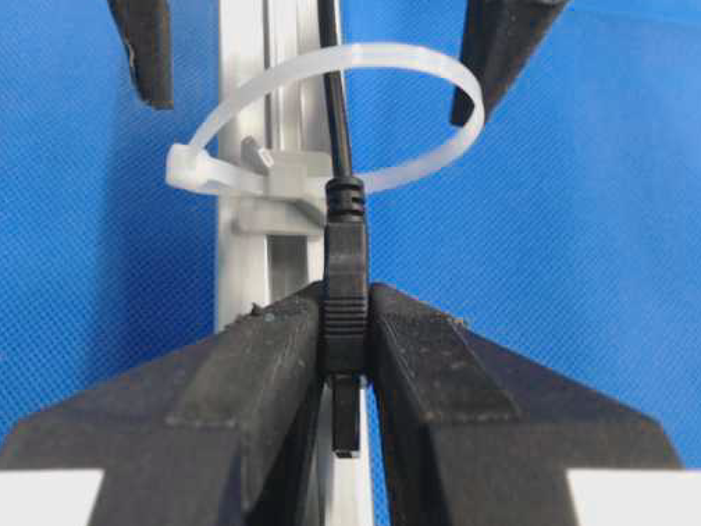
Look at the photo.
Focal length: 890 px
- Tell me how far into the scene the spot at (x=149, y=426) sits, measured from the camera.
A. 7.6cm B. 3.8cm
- A
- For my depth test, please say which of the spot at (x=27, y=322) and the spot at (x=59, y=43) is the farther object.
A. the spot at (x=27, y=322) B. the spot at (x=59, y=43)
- B
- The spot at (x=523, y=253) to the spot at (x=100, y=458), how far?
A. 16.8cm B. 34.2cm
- A
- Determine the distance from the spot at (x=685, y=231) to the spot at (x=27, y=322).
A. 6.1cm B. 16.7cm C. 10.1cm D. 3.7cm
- B
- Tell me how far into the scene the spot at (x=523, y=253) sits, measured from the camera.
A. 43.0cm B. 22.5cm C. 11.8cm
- B
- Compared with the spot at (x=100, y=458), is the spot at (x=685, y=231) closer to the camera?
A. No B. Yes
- A
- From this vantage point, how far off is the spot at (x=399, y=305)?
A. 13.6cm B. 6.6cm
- A
